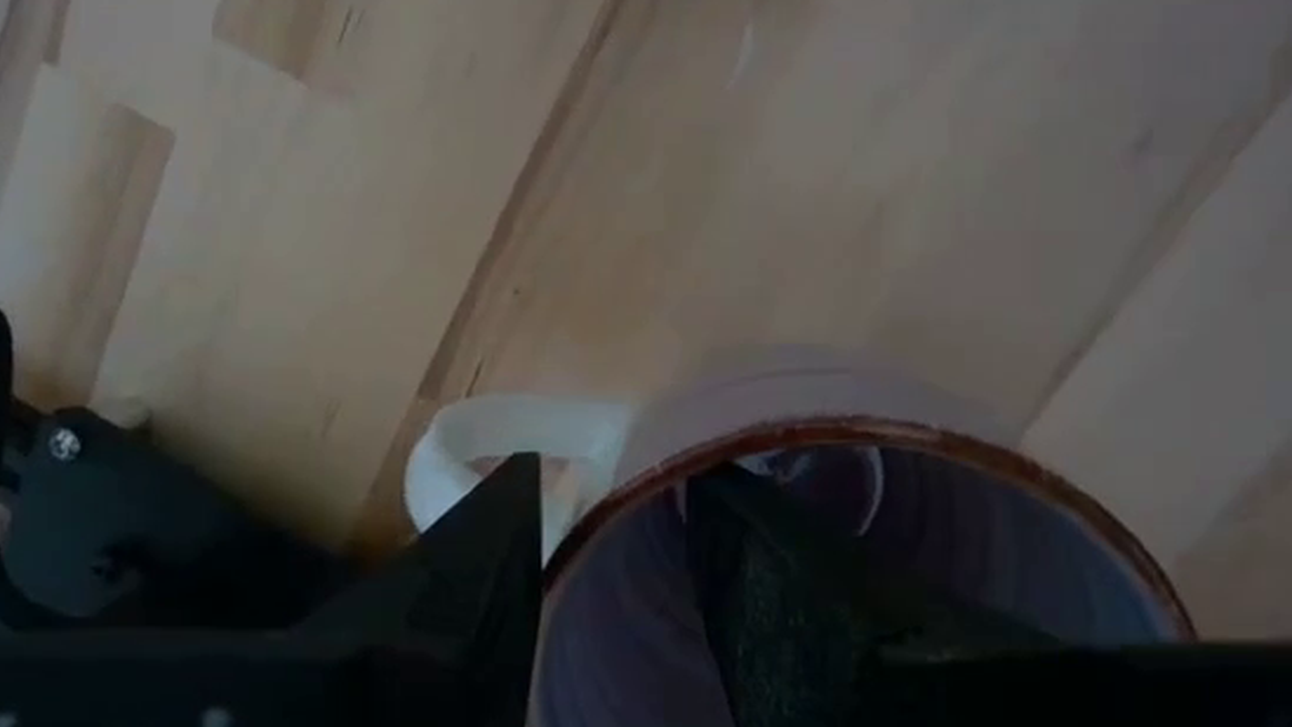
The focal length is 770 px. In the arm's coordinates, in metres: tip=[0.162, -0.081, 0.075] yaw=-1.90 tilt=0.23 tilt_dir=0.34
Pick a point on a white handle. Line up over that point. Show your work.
White handle: at (558, 419)
Going straight down, the gripper lands at: (648, 373)
Error right in the picture ≈ -0.023 m
Error up in the picture ≈ -0.012 m
Picture right, in the arm's axes = (cos(yaw), sin(yaw)) = (cos(-1.90), sin(-1.90)) = (-0.323, -0.946)
Picture up, in the arm's axes = (-sin(yaw), cos(yaw)) = (0.946, -0.323)
Move = error right × picture right + error up × picture up = -0.023 × (-0.323, -0.946) + (-0.012) × (0.946, -0.323) = (-0.004, 0.026) m
Goal = tip + move = (0.162, -0.081) + (-0.004, 0.026) = (0.158, -0.055) m
Distance to move = √((-0.004)² + 0.026²) = 0.026 m
Already lined up (within 0.02 m)? 0.026 ≥ 0.02, so no
